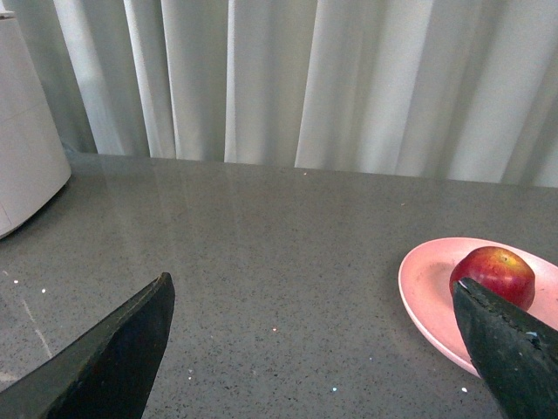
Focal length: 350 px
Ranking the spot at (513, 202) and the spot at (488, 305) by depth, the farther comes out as the spot at (513, 202).
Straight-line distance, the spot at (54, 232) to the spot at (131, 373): 567mm.
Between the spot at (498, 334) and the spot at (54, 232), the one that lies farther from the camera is the spot at (54, 232).
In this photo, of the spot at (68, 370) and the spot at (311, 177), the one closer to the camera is the spot at (68, 370).
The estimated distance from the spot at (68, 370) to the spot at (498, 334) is 92mm.
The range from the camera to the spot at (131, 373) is 78mm.
